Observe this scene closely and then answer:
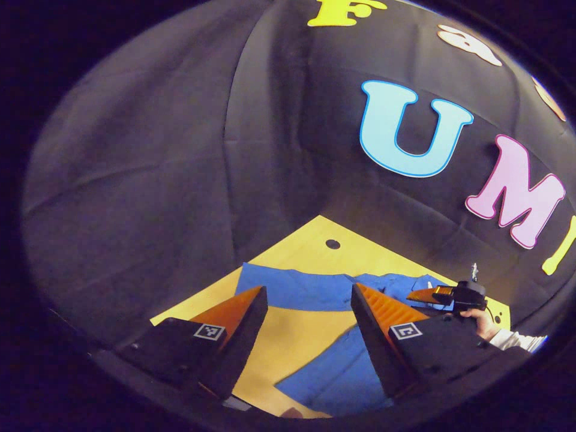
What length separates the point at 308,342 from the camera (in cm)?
32.9

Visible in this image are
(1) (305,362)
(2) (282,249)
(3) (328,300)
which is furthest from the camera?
(2) (282,249)

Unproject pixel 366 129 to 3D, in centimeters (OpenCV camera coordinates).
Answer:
(22.9, -29.9, 48.7)

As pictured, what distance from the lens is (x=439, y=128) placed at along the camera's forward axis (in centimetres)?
34.4

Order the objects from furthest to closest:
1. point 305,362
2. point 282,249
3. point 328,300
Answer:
point 282,249 → point 328,300 → point 305,362

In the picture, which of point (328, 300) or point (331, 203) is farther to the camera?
point (331, 203)

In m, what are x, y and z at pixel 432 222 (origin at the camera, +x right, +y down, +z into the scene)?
(0.472, 0.021, 0.502)

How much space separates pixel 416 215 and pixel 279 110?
65.7cm

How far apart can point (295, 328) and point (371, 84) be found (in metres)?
0.76

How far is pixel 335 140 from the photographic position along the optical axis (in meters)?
0.58

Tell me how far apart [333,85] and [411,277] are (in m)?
0.78

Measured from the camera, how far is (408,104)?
0.36m

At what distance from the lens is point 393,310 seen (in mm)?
93

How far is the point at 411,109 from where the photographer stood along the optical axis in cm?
36.9

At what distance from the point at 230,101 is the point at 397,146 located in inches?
22.68

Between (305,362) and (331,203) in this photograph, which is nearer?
(305,362)

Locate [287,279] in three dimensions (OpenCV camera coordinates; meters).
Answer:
(-0.005, 0.196, 0.494)

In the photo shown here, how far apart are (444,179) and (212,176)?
0.77 metres

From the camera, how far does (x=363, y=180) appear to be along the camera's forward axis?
1.940 feet

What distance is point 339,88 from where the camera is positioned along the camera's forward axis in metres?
0.47

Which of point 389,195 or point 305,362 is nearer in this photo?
point 305,362

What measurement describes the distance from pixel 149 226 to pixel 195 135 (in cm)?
38.0

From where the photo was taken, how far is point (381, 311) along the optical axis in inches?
3.74
